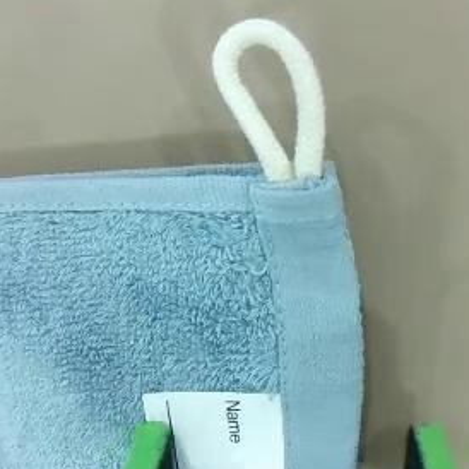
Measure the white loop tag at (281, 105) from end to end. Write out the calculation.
Actual size ≈ 3.6 cm
Edge pixels: (240, 22), (317, 177)
Size in the image = √((317 - 240)² + (177 - 22)²) = 173 px
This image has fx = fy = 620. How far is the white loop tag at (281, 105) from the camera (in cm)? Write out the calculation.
Depth = focal length × actual size / size in the image = 620 × 3.6 / 173 = 12.9 cm
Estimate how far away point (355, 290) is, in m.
0.137
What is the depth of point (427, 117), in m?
0.136
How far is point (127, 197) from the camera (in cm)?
13.9
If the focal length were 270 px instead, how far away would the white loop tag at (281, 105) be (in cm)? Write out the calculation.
Depth = focal length × actual size / size in the image = 270 × 3.6 / 173 = 5.6 cm
